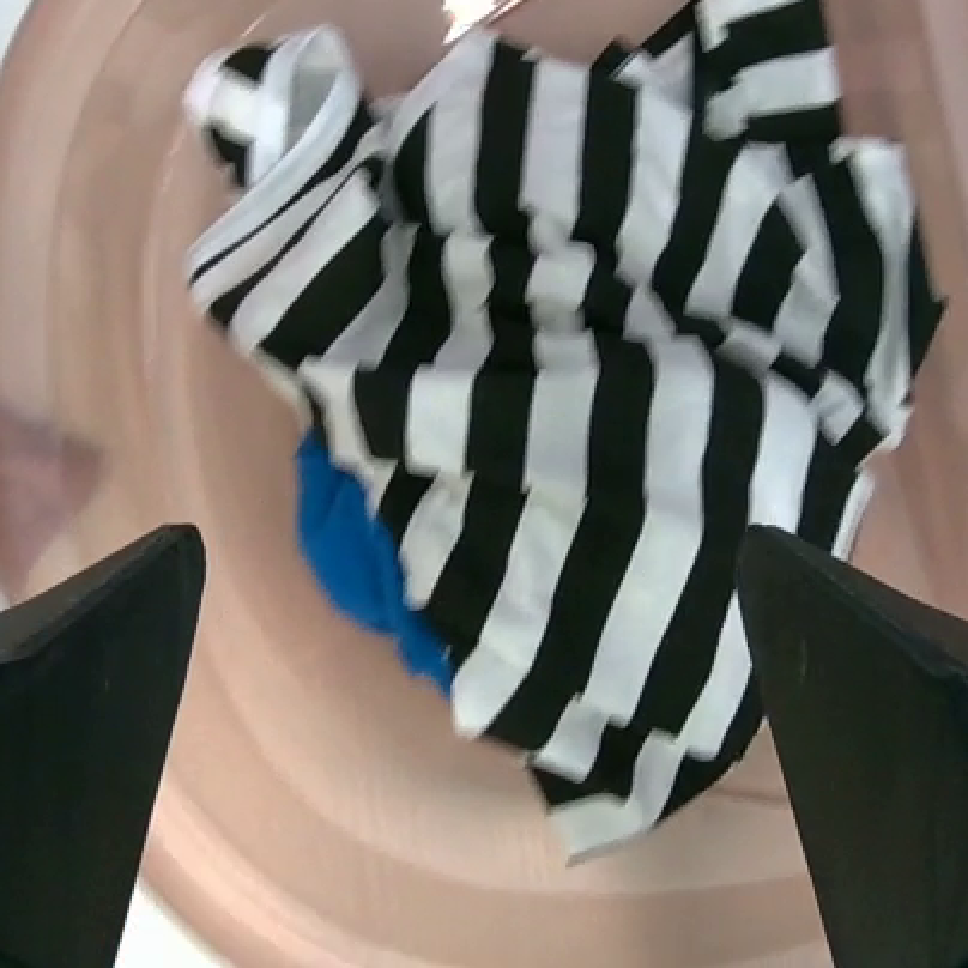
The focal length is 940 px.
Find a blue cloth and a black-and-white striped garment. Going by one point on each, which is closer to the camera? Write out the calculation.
Blue cloth: pixel (351, 549), depth: about 35.4 cm
Black-and-white striped garment: pixel (614, 394), depth: about 29.4 cm
Compare the depths: 29.4 < 35.4
Closer to the camera: black-and-white striped garment
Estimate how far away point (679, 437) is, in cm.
29.5
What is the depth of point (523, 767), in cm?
37.4
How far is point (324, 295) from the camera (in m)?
0.32
